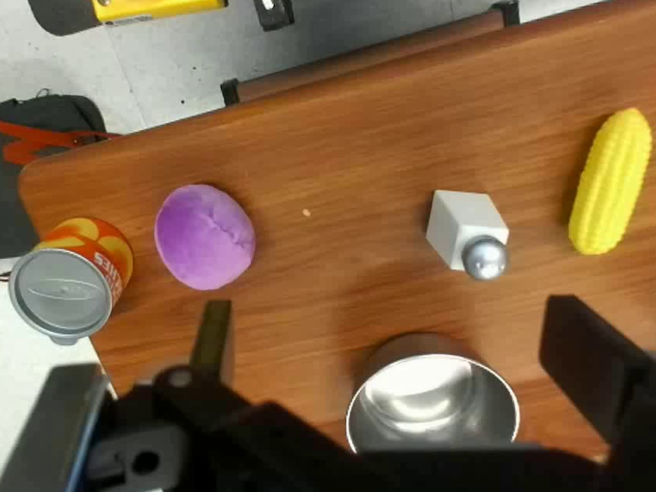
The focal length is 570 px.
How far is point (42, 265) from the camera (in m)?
0.358
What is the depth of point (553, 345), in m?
0.157
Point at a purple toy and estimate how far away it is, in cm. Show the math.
Position in the image: (204, 228)
Opposite edges: (167, 197), (238, 275)
Span in pixels = √((238 − 167)² + (275 − 197)²) = 105 px
Real span ≈ 6.5 cm
Distance = focal length × real span / span in pixels = 570 × 6.5 / 105 = 35.3 cm
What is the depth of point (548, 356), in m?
0.160
